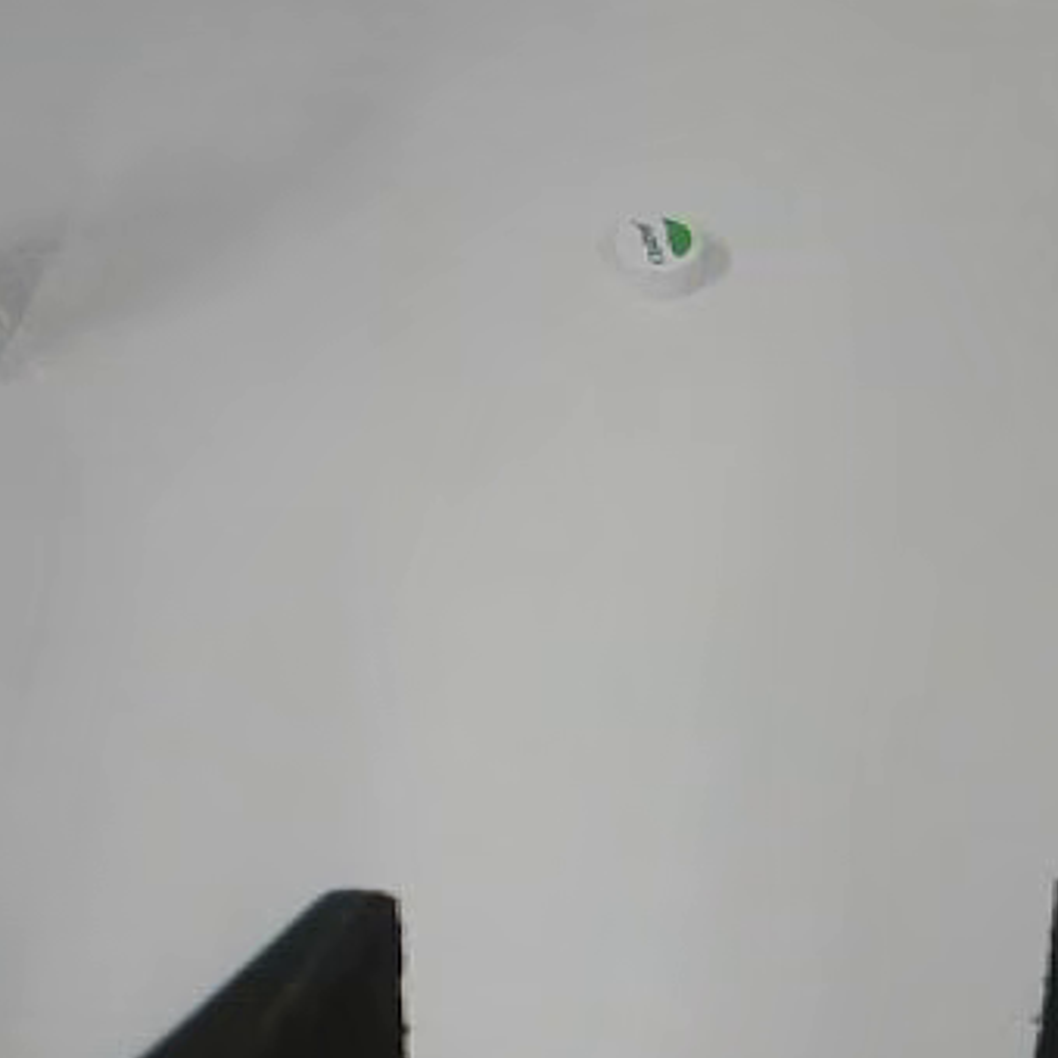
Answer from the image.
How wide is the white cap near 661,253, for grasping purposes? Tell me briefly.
0.032m or so.
